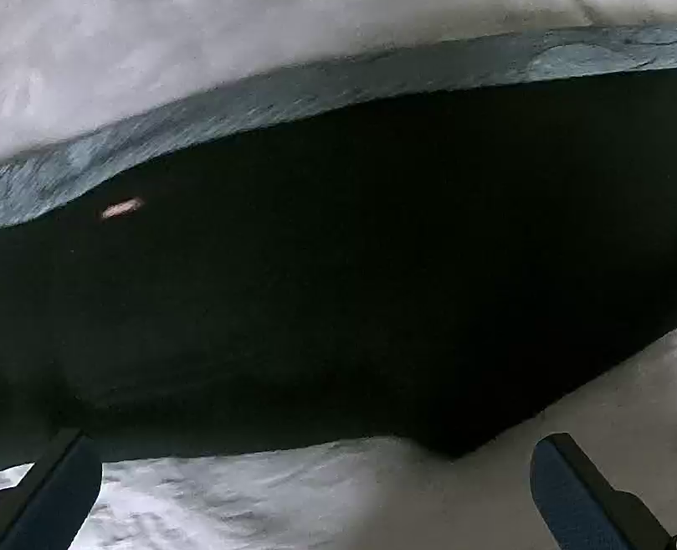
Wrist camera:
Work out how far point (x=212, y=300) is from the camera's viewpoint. 264 mm
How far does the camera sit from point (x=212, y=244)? 269 mm
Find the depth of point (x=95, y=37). 307 mm
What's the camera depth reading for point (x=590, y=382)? 247 mm
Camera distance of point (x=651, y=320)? 245 mm
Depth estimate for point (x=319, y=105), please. 282 mm
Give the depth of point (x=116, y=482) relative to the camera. 252 mm
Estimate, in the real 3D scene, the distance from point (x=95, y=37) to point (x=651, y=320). 395 mm
